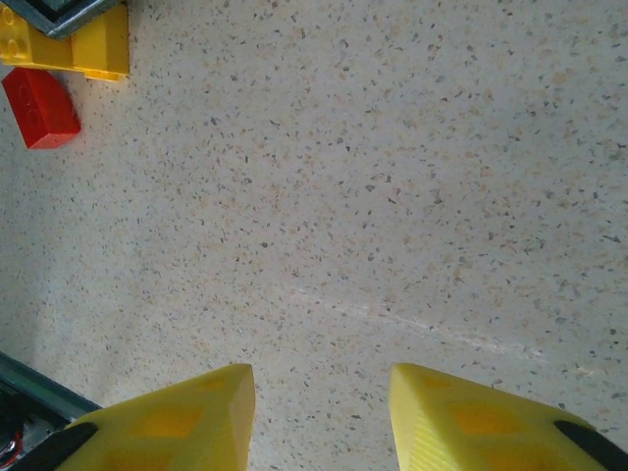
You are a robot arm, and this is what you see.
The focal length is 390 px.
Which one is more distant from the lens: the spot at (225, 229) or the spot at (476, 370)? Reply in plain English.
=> Of the spot at (225, 229) and the spot at (476, 370), the one with the larger depth is the spot at (225, 229).
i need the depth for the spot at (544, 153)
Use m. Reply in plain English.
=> From where the picture was taken, the spot at (544, 153) is about 0.146 m away.
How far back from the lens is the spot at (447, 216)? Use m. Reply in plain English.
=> From where the picture was taken, the spot at (447, 216) is about 0.168 m away.
